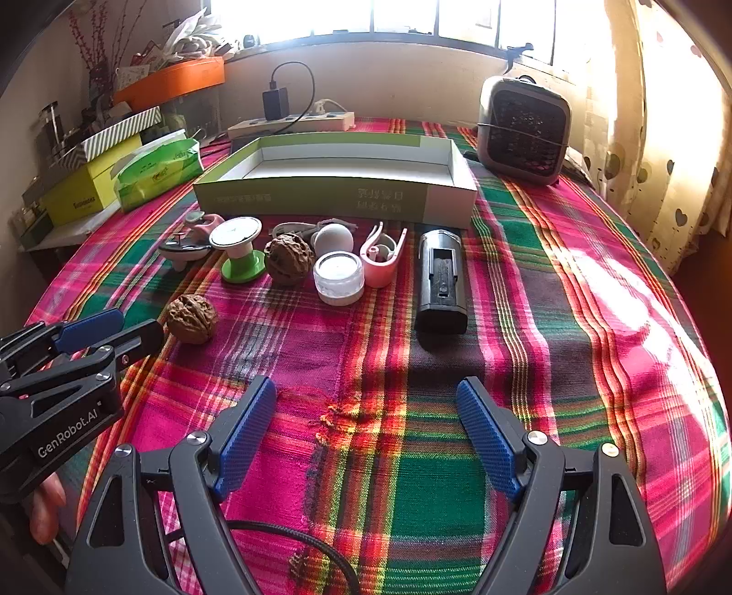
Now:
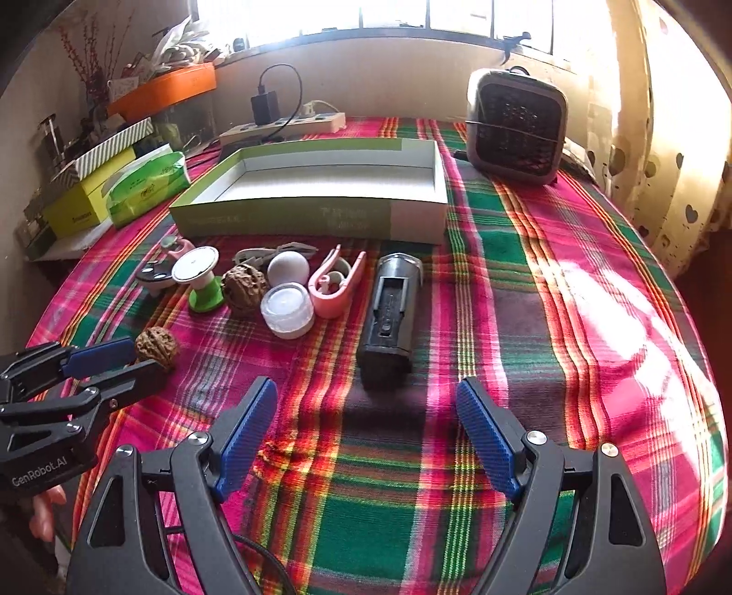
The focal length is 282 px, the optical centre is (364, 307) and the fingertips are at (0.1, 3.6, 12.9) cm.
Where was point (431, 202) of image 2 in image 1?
[463, 189]
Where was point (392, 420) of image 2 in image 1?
[454, 376]
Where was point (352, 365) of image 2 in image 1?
[408, 328]
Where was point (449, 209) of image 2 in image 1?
[473, 199]
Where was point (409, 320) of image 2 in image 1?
[461, 285]
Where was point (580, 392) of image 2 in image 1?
[603, 353]
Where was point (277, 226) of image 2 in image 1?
[307, 207]
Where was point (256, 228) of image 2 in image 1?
[284, 209]
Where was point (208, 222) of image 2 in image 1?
[234, 200]
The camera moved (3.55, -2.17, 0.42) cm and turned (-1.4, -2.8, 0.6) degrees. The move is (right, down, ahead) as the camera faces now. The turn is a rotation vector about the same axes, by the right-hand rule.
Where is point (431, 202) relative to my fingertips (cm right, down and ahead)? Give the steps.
Match in image 1: (463, 189)
Lens distortion: too large to triangulate
Estimated depth ≈ 17.2 cm
Right of the camera ≈ 4.4 cm
Down from the camera ≈ -6.8 cm
Offset = (right, down, depth) − fingertips = (4.4, -6.8, 17.2) − (0.1, 3.6, 12.9) = (4.3, -10.4, 4.3) cm
Between the fingers? no
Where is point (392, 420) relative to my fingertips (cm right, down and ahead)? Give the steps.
Match in image 1: (454, 376)
Lens distortion: small
Without the rotation = (454, 376) rotated by (1.4, 2.8, -0.6) degrees = (470, 369)
Parallax in x = 470 − 392 = 78 px
Pixels from centre = 470 − 364 = 106 px
Depth = (focal length × move right − pixels from centre × move ahead) / parallax = (282 × 3.55 − 106 × 0.42) / 78 = (1001.1 − 44.52) / 78 = 956.58 / 78 = 12.3 cm
Right of the camera ≈ 1.3 cm
Down from the camera ≈ 5.3 cm
Offset = (right, down, depth) − fingertips = (1.3, 5.3, 12.3) − (0.1, 3.6, 12.9) = (1.2, 1.7, -0.6) cm
Between the fingers? maybe
